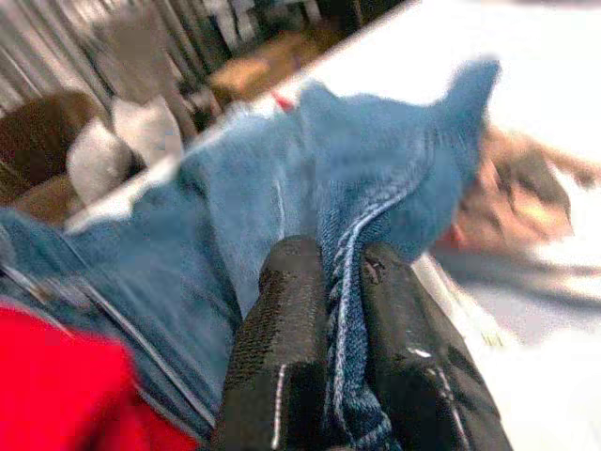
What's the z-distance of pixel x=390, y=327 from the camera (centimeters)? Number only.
6.4
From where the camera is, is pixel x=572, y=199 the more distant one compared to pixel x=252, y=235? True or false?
True
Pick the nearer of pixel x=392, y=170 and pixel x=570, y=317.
pixel x=392, y=170
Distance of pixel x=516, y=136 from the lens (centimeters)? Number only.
24.9
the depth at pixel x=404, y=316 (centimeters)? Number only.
6.5
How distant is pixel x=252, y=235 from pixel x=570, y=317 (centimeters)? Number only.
18.3
